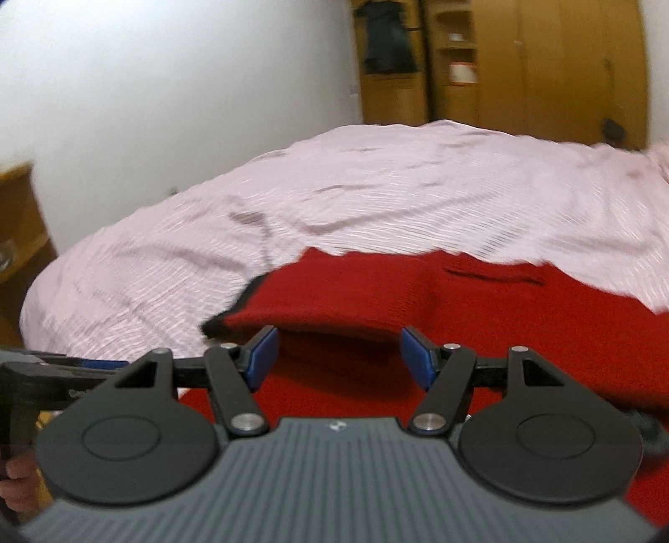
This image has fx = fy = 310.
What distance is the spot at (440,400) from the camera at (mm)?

~64 mm

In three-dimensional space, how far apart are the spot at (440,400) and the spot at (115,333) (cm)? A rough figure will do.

~40 cm

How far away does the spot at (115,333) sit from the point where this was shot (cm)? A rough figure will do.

~31 cm

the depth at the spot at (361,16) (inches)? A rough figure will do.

~104 in

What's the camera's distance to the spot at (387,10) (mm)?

~2324 mm

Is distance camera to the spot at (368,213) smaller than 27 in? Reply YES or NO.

YES

